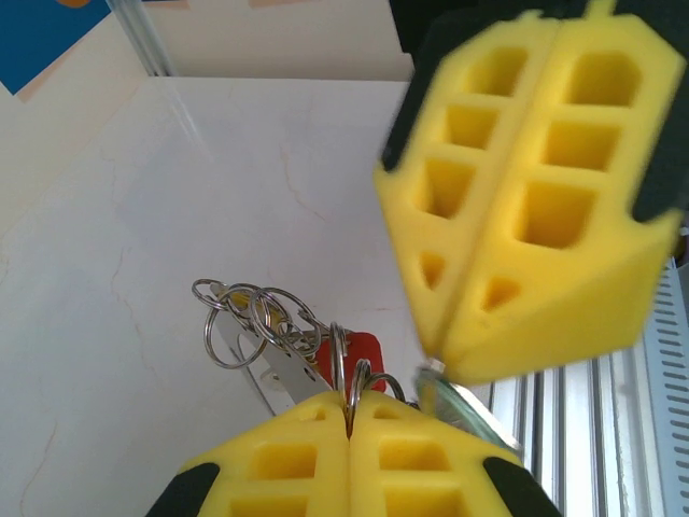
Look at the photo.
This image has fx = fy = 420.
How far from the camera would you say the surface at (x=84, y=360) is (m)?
Around 0.479 m
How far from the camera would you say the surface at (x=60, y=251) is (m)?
Around 0.588 m
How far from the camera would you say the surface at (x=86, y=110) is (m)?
Around 0.729 m
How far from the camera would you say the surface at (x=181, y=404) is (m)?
Around 0.432 m
